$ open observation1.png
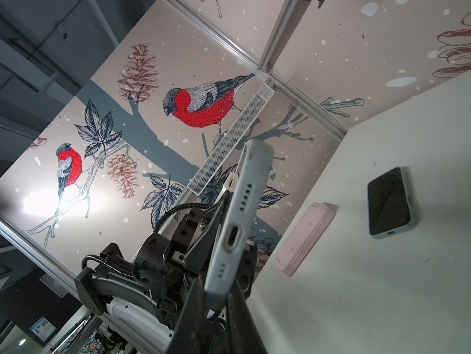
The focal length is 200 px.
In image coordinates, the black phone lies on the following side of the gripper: right.
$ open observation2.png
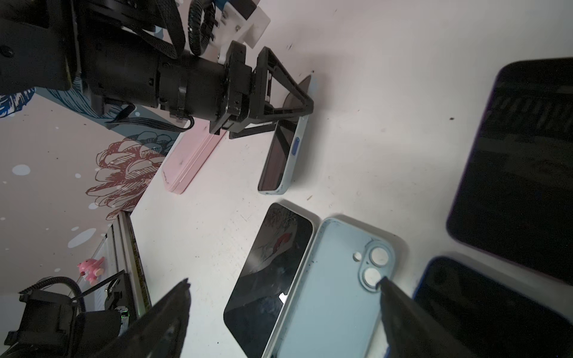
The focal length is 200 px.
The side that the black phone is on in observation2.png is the right.
